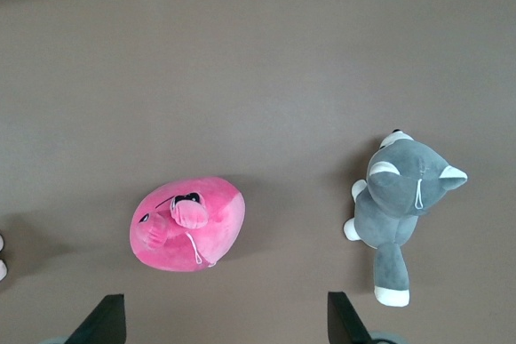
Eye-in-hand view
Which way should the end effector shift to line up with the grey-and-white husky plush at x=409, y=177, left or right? That's right.
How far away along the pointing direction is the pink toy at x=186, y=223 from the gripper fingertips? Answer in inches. Close to 11 inches.
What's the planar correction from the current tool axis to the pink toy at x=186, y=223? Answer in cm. Move the gripper 7 centimeters left and 4 centimeters down.
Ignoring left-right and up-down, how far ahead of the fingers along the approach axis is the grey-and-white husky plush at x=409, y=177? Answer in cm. Approximately 32 centimeters.
